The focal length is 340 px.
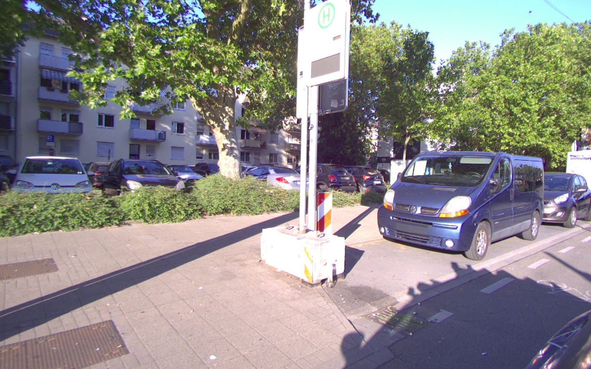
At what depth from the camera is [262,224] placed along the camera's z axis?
7860mm

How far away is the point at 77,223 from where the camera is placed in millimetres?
6355

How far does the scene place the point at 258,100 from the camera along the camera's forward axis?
1100cm

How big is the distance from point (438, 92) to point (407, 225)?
13.0 metres

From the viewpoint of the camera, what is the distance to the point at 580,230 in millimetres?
9551

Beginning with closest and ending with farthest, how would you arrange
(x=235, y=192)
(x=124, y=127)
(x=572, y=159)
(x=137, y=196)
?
(x=137, y=196)
(x=235, y=192)
(x=572, y=159)
(x=124, y=127)

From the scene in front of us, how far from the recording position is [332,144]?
34.9 m

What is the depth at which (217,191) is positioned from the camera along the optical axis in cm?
913

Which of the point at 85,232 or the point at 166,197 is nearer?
the point at 85,232

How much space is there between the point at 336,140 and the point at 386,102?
55.7 feet

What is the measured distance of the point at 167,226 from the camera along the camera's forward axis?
7009 mm

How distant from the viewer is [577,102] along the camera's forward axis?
85.5 ft

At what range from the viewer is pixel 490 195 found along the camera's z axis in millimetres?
6237

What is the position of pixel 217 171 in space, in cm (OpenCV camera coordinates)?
(-259, -42, 1121)

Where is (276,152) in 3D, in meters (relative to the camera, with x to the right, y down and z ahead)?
(-2.67, -4.33, 47.94)

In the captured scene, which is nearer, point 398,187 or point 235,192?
point 398,187

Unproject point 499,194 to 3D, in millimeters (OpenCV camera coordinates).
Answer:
(3736, 182, 6365)

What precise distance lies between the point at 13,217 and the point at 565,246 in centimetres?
1082

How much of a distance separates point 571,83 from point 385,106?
21214mm

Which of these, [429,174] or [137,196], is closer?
[137,196]

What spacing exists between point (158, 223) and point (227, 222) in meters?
1.50

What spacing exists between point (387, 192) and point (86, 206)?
19.9 ft

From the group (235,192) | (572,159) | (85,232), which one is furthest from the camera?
(572,159)
